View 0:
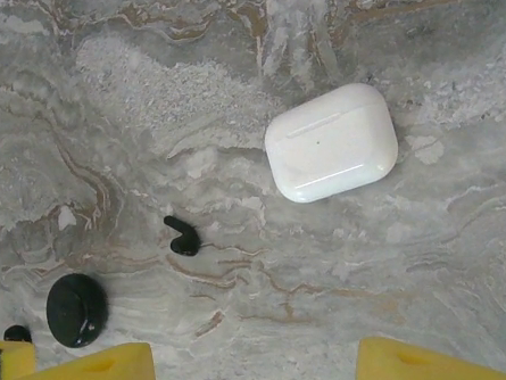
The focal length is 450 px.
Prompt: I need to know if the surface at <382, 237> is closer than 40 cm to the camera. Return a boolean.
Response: True

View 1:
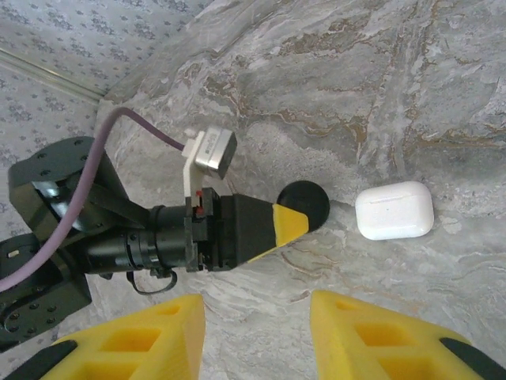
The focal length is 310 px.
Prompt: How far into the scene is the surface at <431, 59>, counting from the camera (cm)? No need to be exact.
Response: 27 cm, roughly.

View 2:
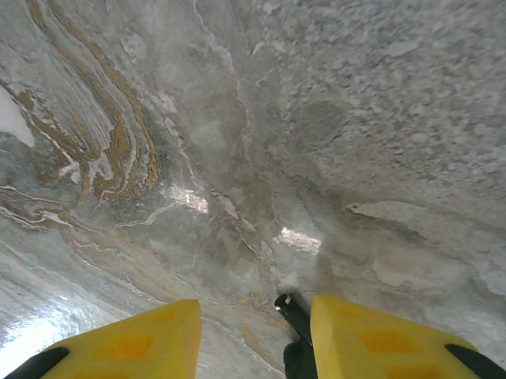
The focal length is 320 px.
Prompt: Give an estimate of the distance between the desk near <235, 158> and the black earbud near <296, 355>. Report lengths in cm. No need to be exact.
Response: Close to 7 cm.

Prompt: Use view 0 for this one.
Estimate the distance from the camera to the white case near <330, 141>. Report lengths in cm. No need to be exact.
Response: Somewhere near 19 cm.

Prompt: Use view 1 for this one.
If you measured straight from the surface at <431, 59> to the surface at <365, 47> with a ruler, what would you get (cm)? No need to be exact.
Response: About 7 cm, straight-line.

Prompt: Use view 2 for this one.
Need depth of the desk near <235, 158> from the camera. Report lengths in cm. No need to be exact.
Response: It's roughly 9 cm from the lens.

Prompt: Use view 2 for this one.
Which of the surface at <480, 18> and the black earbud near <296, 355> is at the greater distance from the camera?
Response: The black earbud near <296, 355>, I'd say.

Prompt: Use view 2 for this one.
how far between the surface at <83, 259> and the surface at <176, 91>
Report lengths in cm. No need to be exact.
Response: The distance is about 8 cm.

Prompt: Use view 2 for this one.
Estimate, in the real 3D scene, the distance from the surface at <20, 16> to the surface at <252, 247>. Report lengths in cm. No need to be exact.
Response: About 9 cm.

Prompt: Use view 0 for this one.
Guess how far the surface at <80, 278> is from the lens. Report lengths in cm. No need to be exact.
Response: Close to 30 cm.

